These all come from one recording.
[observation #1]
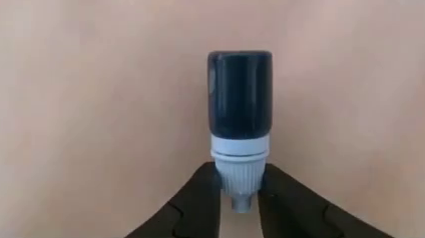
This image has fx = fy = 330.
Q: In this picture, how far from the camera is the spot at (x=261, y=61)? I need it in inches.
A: 3.4 inches
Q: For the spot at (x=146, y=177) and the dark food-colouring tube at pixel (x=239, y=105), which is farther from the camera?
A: the spot at (x=146, y=177)
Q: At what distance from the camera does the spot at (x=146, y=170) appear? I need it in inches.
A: 4.7 inches
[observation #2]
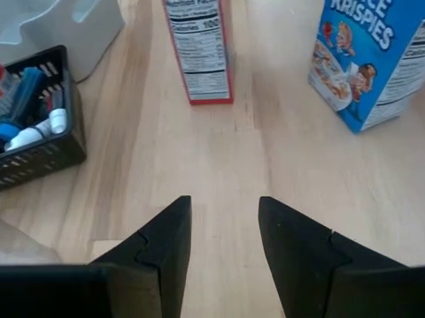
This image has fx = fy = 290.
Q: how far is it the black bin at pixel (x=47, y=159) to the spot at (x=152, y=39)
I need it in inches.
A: 7.4 inches
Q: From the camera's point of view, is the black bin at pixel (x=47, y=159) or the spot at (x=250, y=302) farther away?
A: the black bin at pixel (x=47, y=159)
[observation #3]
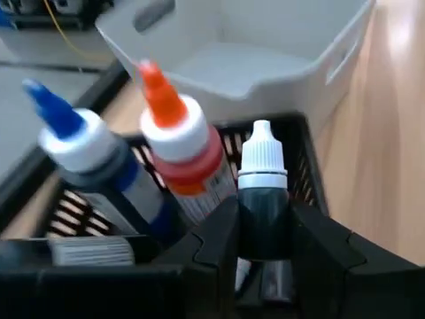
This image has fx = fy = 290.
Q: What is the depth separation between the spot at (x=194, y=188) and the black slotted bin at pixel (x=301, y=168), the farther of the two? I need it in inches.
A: 0.9 inches
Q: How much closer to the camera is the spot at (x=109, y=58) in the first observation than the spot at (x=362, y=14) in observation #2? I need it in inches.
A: 2.5 inches
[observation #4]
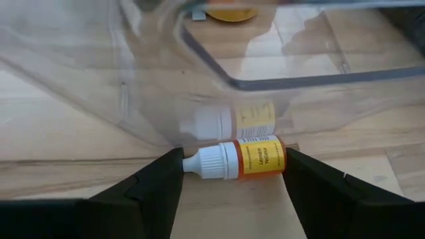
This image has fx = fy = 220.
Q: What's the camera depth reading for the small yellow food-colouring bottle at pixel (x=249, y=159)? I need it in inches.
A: 3.9 inches
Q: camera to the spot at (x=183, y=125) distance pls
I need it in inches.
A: 4.8 inches
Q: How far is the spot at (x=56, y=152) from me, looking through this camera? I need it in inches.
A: 4.2 inches
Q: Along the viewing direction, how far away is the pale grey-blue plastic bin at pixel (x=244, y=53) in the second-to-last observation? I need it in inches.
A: 12.4 inches
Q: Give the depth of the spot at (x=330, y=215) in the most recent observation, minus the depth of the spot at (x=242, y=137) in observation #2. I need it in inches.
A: -7.0 inches
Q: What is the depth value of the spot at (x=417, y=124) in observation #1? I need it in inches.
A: 4.5 inches
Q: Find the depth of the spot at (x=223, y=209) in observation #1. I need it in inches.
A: 4.6 inches
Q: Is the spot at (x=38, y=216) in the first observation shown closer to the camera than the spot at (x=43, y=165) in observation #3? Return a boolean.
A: true
